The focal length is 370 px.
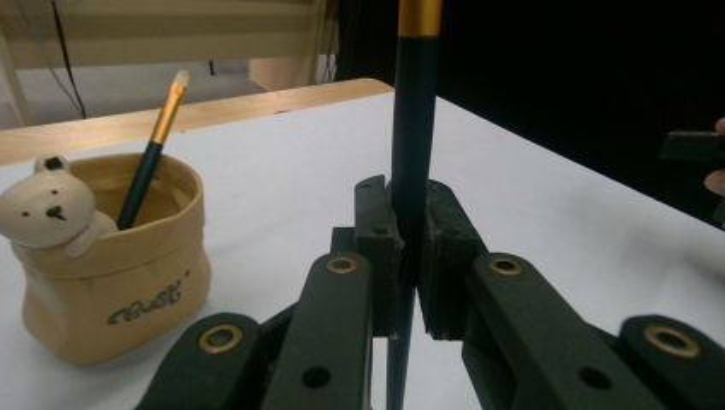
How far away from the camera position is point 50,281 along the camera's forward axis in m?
0.148

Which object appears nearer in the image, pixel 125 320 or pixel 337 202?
pixel 125 320

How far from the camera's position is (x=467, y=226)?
0.084 metres

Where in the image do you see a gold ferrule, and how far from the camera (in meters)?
[421, 17], 0.074 meters

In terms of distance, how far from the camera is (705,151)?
0.313 meters

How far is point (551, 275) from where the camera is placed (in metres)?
0.303

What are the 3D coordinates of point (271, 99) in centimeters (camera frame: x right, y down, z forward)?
(-12.7, -14.7, 51.9)

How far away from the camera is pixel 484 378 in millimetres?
72

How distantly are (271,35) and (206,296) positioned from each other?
1.687m

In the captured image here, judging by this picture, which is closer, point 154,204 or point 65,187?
point 65,187

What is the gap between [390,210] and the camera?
3.51 inches

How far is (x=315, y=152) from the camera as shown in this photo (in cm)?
38.7

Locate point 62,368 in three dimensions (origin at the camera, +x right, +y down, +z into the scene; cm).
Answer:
(-14.3, 7.8, 17.6)

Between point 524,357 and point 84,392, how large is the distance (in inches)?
7.91

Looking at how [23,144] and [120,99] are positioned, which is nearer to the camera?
[23,144]

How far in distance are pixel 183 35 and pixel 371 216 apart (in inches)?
64.36

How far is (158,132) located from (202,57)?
1.537 metres

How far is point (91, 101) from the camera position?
1.745 metres
